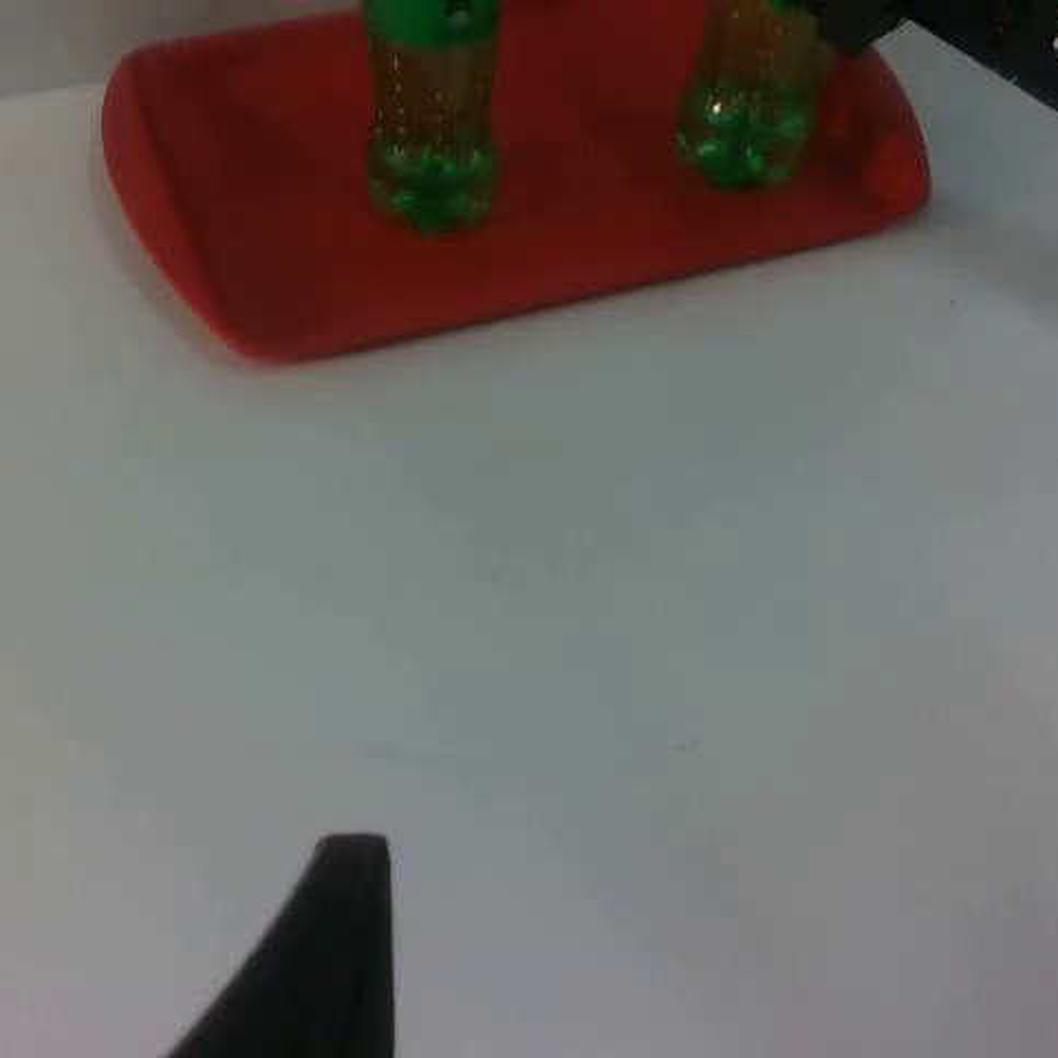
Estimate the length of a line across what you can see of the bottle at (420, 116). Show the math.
Actual size: about 5.3 cm
Endpoints: (373, 116), (490, 116)
Size in pixels = 490 - 373 = 117 px
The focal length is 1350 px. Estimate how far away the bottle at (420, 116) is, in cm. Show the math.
Depth = focal length * actual size / size in pixels = 1350 * 5.3 / 117 = 61.2 cm
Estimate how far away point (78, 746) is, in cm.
46.0
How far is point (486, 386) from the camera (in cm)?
57.7
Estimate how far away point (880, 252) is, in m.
0.638
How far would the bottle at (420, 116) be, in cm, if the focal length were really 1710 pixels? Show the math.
Depth = focal length * actual size / size in pixels = 1710 * 5.3 / 117 = 77.5 cm
